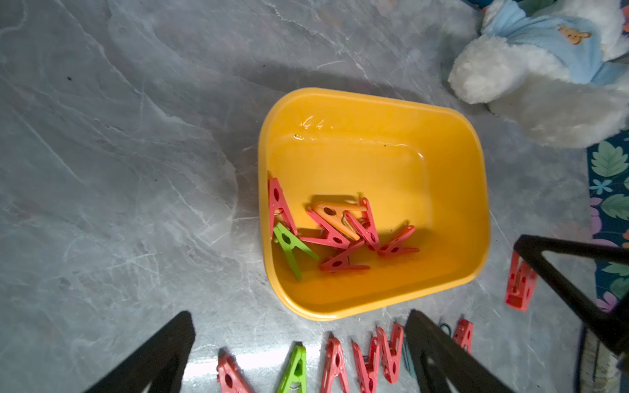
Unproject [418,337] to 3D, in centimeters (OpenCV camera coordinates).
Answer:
(4.7, 5.4, 9.1)

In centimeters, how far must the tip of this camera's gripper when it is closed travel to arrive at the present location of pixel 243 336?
13.7

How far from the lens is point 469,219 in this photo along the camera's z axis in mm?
244

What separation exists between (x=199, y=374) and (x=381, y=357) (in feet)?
0.62

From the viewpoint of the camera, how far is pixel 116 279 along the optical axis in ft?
0.56

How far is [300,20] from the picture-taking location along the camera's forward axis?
248 mm

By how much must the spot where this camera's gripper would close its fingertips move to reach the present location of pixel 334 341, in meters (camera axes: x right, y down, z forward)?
(0.031, 0.086, 0.127)

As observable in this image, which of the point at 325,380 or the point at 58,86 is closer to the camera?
the point at 58,86

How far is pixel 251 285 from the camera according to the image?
20.6 cm

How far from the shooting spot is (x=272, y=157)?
0.22 m

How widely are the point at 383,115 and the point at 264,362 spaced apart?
0.816 feet

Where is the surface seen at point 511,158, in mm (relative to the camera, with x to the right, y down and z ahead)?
(356, -63, 376)

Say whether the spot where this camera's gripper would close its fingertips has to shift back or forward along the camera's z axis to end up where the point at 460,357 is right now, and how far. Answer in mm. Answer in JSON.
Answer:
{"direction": "back", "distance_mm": 24}

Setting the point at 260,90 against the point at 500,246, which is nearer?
the point at 260,90

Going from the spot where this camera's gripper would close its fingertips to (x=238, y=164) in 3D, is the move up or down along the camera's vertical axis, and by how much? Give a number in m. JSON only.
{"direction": "up", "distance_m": 0.080}

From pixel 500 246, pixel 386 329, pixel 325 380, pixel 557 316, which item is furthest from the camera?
pixel 557 316

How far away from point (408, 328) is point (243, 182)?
0.551 ft

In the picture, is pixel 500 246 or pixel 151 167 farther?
pixel 500 246

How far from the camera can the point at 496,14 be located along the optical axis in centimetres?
33.1

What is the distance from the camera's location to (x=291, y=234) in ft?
0.68

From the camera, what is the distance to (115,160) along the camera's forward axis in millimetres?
176

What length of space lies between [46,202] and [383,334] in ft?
1.05

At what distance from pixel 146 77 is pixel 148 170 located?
0.08 metres

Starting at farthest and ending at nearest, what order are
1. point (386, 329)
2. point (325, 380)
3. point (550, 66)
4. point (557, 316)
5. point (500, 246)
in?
point (557, 316)
point (500, 246)
point (550, 66)
point (386, 329)
point (325, 380)

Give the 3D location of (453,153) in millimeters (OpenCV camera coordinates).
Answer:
(173, -47, 254)

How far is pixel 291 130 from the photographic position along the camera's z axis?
22.2 centimetres

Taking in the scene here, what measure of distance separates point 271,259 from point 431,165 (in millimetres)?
243
